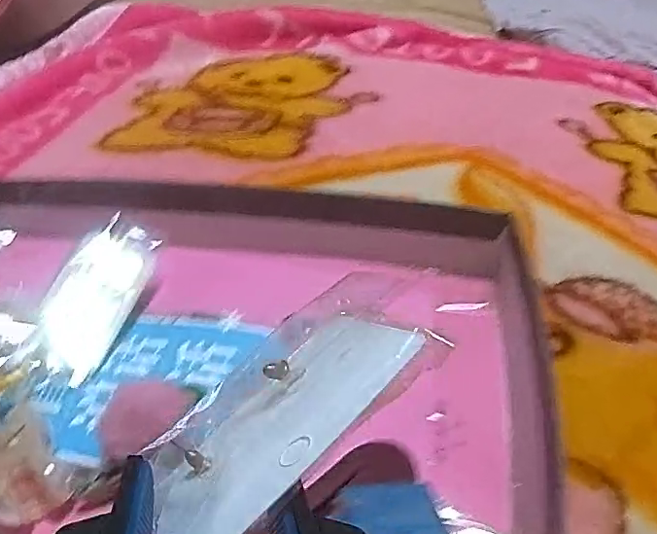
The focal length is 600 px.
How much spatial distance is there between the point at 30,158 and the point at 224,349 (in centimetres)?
27.3

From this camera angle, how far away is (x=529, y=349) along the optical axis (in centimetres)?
23.3

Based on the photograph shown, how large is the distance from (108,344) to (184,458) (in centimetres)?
13.9

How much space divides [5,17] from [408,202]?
55.9cm

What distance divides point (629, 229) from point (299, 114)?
0.847ft

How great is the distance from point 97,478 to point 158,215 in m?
0.16

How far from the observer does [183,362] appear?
247 millimetres

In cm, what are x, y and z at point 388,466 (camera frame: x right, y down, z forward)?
(2.1, 6.5, 19.0)

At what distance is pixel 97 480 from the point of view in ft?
0.63

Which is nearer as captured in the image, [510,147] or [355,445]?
[355,445]

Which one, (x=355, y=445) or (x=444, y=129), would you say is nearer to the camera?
(x=355, y=445)

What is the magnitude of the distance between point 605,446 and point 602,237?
0.516ft

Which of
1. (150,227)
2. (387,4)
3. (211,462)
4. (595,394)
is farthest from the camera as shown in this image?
(387,4)

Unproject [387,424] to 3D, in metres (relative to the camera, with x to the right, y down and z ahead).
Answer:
(0.024, 0.061, 0.229)

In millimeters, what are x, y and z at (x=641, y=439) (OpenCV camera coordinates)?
(140, 69, 227)

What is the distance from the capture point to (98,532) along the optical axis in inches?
3.39

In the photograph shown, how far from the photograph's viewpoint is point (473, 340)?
0.884ft

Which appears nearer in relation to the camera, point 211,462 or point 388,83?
point 211,462

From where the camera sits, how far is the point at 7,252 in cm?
31.8

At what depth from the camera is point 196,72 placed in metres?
0.54

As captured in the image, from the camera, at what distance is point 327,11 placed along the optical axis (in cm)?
61.2

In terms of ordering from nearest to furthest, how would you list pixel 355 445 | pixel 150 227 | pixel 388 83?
pixel 355 445
pixel 150 227
pixel 388 83

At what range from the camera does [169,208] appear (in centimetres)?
31.4
